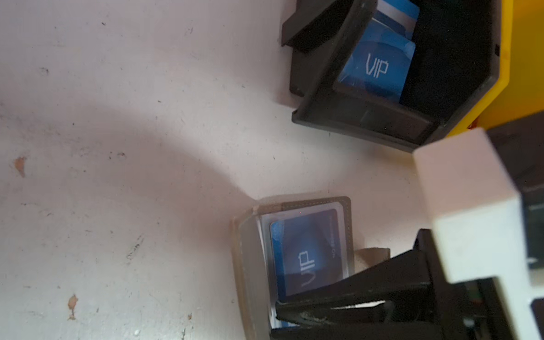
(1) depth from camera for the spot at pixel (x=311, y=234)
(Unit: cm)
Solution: around 19.7 cm
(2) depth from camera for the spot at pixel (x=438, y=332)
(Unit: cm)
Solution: around 11.5 cm
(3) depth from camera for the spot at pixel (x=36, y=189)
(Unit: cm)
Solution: around 14.3 cm
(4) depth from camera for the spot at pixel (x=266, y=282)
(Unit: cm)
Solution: around 17.4 cm
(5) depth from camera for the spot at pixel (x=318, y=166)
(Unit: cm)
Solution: around 21.8 cm
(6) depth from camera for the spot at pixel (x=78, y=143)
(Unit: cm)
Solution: around 15.2 cm
